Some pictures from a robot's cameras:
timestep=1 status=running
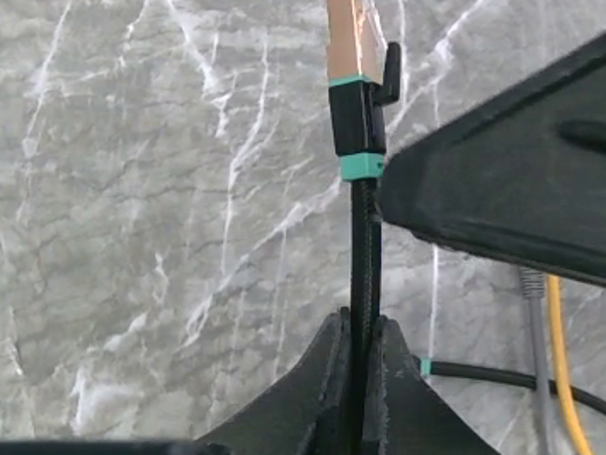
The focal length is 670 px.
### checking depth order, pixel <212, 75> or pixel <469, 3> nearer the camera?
pixel <212, 75>

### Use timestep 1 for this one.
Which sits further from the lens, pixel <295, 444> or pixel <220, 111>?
pixel <220, 111>

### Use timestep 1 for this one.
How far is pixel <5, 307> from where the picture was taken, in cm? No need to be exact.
24

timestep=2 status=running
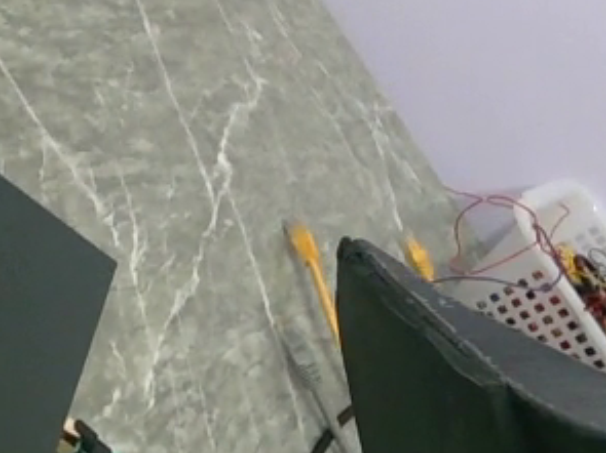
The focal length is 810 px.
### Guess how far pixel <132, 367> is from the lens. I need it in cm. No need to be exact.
39

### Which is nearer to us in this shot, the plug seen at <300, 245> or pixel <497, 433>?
pixel <497, 433>

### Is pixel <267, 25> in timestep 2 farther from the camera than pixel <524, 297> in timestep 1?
yes

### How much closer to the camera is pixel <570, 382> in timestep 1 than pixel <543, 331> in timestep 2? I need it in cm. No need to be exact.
29

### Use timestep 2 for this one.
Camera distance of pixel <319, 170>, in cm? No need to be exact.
66

